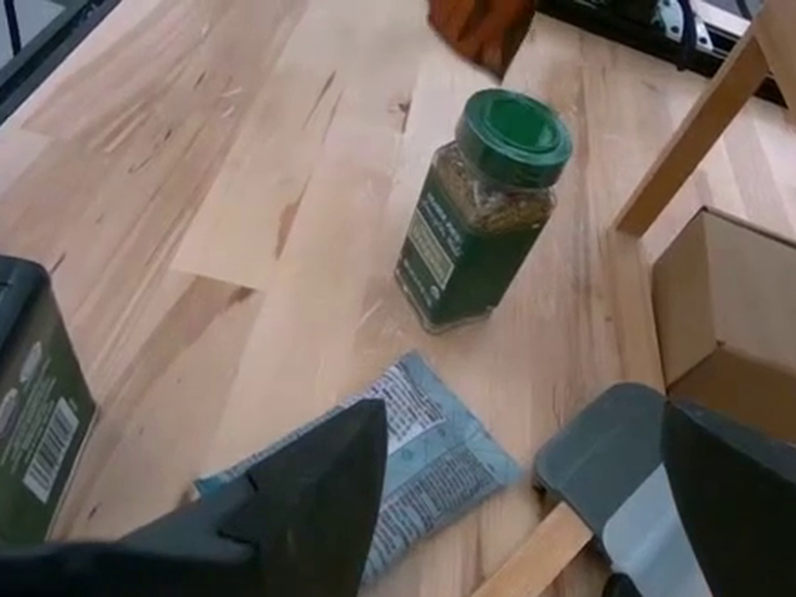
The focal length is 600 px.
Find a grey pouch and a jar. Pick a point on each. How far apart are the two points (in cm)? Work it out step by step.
Grey pouch: at (448, 464), depth: about 23.3 cm
Jar: at (484, 207), depth: about 23.1 cm
Gap in the image plane: about 10.1 cm
Depth gap = 23.3 - 23.1 = 0.2 cm
Straight-line distance = sqrt(gap in the image plane^2 + depth gap^2) = sqrt(10.1^2 + 0.2^2) = 10.1 cm
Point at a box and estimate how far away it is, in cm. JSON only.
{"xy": [773, 358], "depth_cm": 28.0}
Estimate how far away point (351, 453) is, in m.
0.083
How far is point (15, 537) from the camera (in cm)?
17.0
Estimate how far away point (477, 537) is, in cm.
23.9
